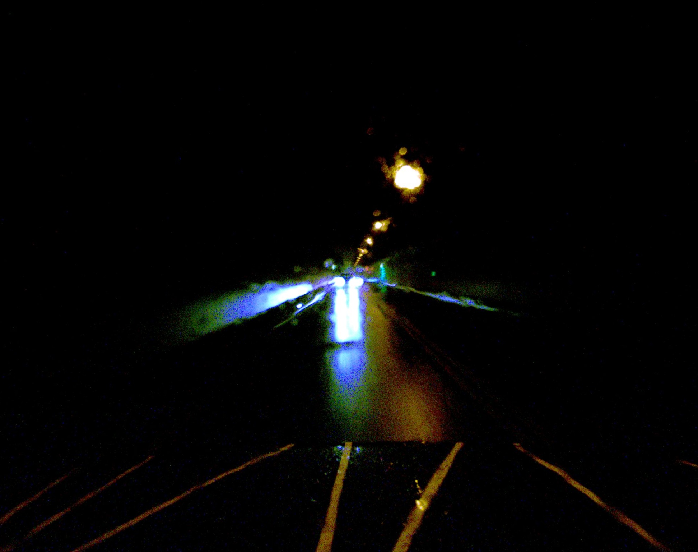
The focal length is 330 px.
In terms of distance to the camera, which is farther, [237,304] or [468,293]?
[468,293]

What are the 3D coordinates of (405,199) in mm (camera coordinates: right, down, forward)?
(2628, -3500, 15099)

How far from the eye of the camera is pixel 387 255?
5638 cm

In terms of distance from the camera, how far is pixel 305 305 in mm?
16347

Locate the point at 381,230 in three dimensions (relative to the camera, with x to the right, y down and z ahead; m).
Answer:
(2.58, -3.58, 25.89)

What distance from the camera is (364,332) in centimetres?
914

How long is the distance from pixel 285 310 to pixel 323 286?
2590 cm

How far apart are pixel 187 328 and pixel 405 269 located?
35.3m

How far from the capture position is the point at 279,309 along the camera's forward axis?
14313 mm

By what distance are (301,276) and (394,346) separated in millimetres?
17076

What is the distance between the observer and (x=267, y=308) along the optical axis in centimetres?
1329

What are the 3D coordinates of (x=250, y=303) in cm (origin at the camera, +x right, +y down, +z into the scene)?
(-338, 94, 1125)

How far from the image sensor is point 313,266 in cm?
3198

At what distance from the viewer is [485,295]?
16.2 m

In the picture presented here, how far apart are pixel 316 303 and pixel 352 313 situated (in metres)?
5.34

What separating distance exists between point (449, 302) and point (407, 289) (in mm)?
13041

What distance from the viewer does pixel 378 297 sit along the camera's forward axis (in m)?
21.9

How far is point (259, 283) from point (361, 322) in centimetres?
450

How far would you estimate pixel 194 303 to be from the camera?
7.40m
